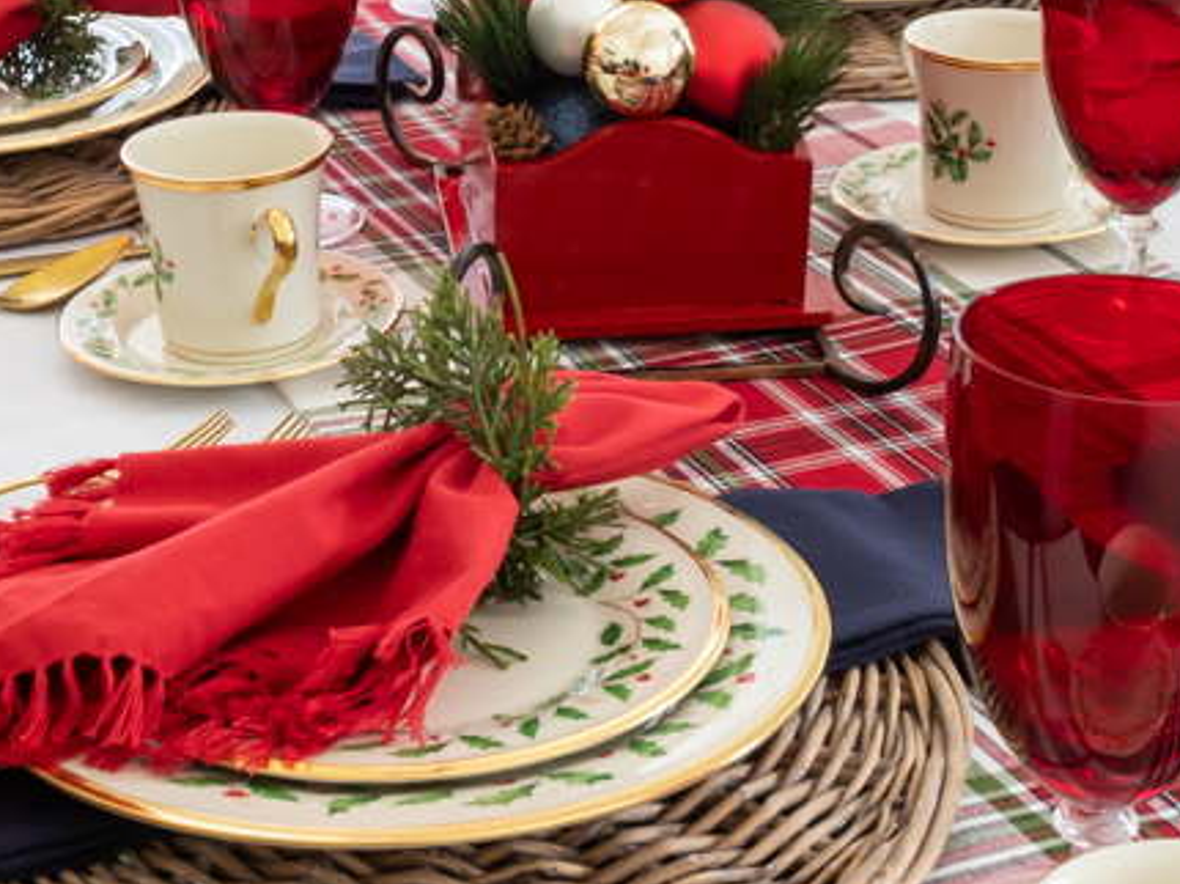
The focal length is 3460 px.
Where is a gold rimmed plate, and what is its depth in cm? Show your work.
Position in the image: (563, 783)
Opposite edges: (86, 800), (824, 621)
Span in pixels = √((824 - 86)² + (800 - 621)²) = 759 px
Real span ≈ 22.5 cm
Depth = focal length · real span / span in pixels = 3460 · 22.5 / 759 = 102.6 cm
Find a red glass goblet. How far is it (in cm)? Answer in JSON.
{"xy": [1112, 539], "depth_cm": 93.3}
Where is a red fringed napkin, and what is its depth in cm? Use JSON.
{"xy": [226, 591], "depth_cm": 106.2}
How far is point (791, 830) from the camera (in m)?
1.024
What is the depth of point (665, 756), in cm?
102.6
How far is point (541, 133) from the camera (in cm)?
142.7
